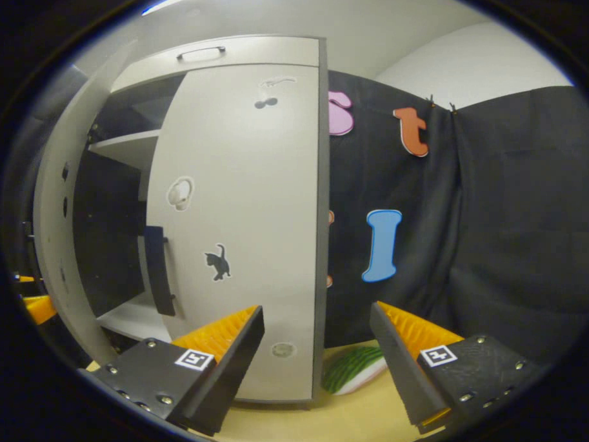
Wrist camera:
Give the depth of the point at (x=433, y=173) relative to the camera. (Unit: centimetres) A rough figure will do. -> 70 centimetres
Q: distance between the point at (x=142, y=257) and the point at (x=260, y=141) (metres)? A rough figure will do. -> 0.55 metres
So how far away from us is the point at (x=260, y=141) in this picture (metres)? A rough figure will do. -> 0.27 metres
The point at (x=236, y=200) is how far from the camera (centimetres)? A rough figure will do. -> 26 centimetres
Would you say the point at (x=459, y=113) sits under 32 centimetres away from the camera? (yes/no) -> no
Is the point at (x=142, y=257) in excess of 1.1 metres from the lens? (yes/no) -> no
